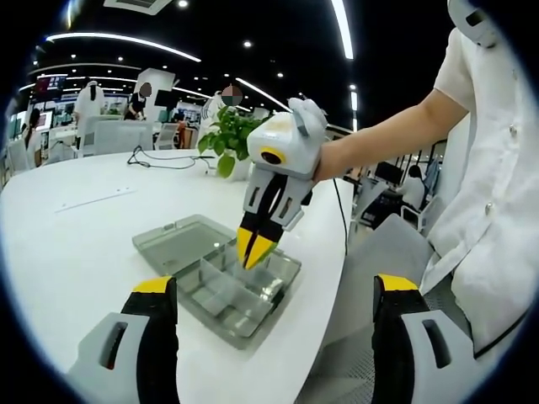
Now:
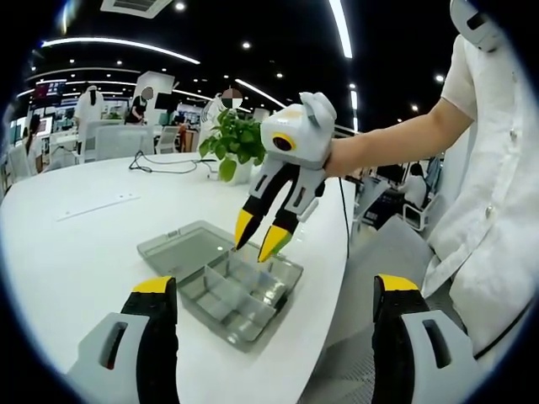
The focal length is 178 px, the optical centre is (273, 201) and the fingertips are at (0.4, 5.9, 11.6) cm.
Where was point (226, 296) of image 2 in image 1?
[221, 291]
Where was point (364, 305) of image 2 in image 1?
[363, 304]
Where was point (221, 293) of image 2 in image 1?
[216, 287]
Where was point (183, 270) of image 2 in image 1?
[178, 263]
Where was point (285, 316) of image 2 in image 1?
[282, 313]
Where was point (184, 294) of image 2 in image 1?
[179, 287]
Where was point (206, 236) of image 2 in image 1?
[203, 229]
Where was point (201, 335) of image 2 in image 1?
[195, 330]
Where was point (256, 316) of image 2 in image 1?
[253, 313]
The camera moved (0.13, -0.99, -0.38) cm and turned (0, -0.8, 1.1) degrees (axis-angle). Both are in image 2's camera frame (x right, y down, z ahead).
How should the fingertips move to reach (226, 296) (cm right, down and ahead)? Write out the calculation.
In image 1: (221, 291)
Lens distortion: too large to triangulate
Estimated depth ≈ 21.7 cm
Right of the camera ≈ -6.6 cm
Down from the camera ≈ 13.4 cm
From the fingertips = (right, down, depth) − fingertips = (-6.6, 13.4, 21.7) − (0.4, 5.9, 11.6) = (-7.0, 7.5, 10.1) cm
Would closing now pinch that exact spot? no
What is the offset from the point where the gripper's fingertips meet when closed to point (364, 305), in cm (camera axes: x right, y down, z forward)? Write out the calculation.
In image 1: (363, 304)
Lens distortion: too large to triangulate
Estimated depth ≈ 23.0 cm
Right of the camera ≈ 15.1 cm
Down from the camera ≈ 17.5 cm
From the fingertips = (right, down, depth) − fingertips = (15.1, 17.5, 23.0) − (0.4, 5.9, 11.6) = (14.7, 11.6, 11.4) cm
Would closing now pinch that exact spot? no
